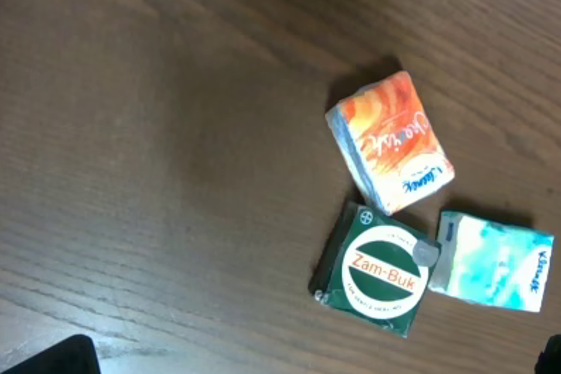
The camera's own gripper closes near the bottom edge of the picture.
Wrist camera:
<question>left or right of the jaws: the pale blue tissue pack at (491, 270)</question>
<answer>Right.</answer>
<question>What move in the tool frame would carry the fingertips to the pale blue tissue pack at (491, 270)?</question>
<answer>Right 11.1 cm / down 9.4 cm / forward 16.9 cm.</answer>
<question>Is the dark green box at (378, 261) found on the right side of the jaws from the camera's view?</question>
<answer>Yep.</answer>
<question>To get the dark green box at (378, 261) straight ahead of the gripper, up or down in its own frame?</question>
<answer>Down.</answer>
